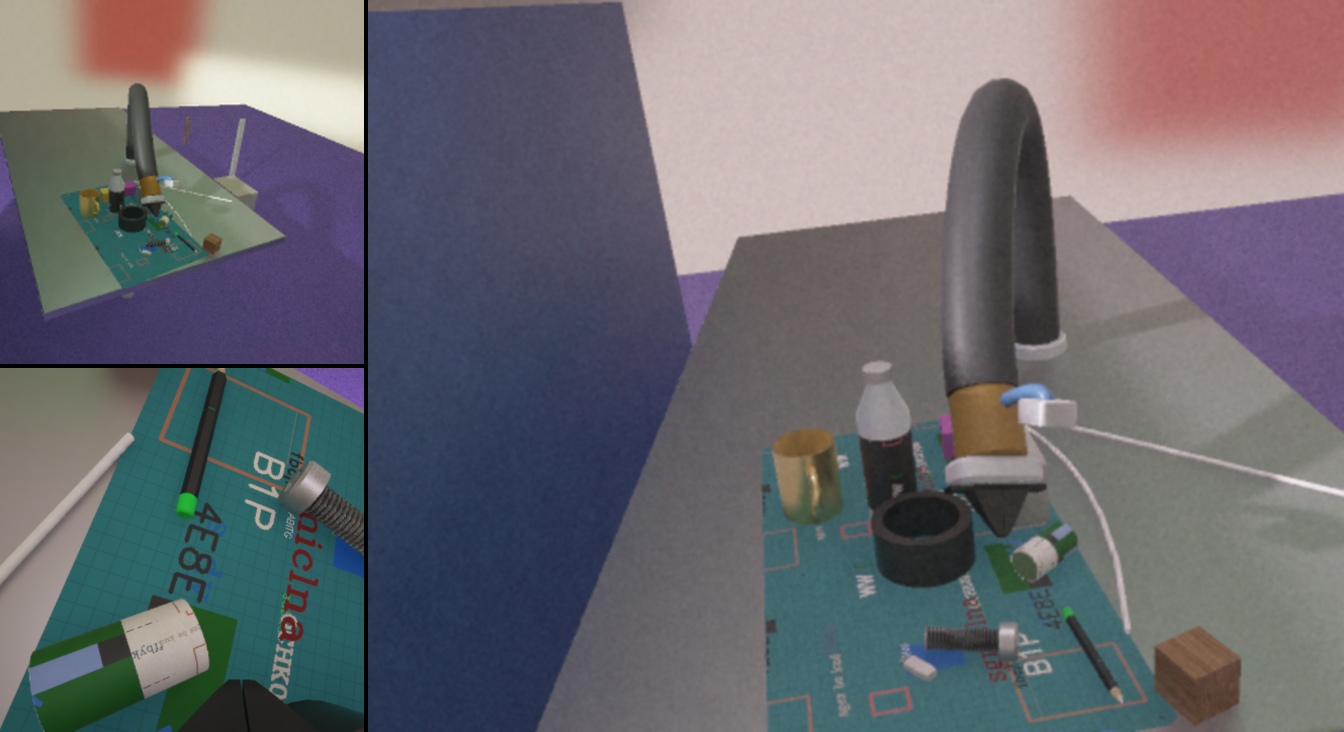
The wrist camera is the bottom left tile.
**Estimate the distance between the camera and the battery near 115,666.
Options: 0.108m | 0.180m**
0.108m

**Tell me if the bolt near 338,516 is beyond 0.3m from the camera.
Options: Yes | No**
No

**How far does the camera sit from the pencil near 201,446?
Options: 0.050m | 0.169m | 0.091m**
0.169m

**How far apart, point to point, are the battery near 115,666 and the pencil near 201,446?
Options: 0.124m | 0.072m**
0.124m

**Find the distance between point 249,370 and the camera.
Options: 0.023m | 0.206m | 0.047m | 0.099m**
0.206m

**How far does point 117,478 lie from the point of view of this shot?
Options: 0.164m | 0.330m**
0.164m

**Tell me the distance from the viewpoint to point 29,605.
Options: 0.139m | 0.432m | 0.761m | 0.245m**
0.139m

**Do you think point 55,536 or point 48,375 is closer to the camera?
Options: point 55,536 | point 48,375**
point 55,536

